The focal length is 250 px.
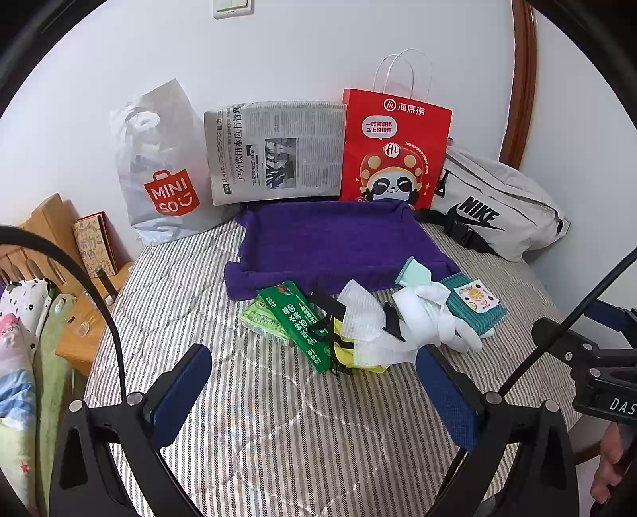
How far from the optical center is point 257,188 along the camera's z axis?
0.446 meters

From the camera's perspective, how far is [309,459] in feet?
0.646

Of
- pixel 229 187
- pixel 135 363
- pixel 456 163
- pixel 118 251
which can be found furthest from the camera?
pixel 118 251

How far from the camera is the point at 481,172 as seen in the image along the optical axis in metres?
0.420

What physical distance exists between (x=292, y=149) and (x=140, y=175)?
11.24 inches

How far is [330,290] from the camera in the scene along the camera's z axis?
0.351 m

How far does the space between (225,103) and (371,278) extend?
46.2 cm

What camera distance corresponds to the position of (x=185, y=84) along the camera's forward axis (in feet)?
1.121

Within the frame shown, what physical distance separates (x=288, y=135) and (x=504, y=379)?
1.789ft

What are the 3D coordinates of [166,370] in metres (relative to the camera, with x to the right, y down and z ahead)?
(-0.192, 0.121, 0.257)

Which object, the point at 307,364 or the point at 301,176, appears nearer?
the point at 307,364

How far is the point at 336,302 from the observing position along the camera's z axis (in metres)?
0.300

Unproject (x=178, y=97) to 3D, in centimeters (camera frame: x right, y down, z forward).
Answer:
(-21.7, -28.6, 26.5)

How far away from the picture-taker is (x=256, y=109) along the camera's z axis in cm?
36.5

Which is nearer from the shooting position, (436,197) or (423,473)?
(423,473)

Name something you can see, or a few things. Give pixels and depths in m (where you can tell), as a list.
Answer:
- wooden headboard [44,230]
- striped quilted bed cover [278,417]: 0.230 m
- light switch [232,8]

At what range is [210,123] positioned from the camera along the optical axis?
362 mm

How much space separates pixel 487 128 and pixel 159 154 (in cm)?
81.6
